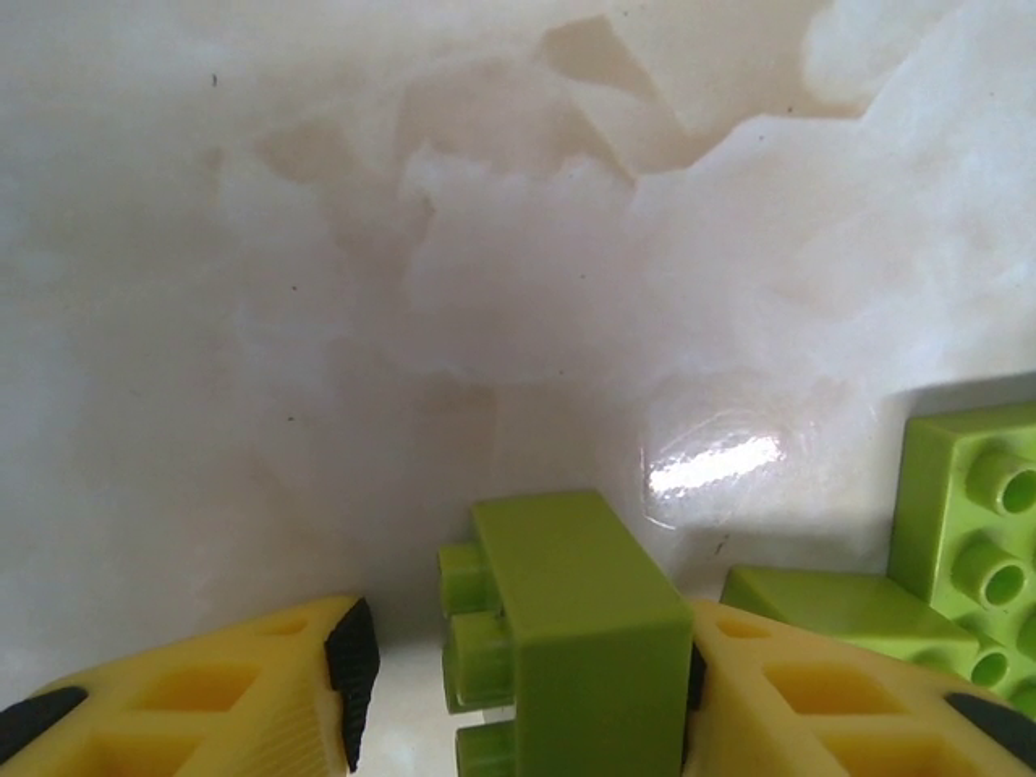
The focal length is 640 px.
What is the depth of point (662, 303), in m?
0.089
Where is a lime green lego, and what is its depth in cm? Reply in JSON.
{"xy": [570, 630], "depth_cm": 6.5}
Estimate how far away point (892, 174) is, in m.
0.091
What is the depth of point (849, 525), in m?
0.107
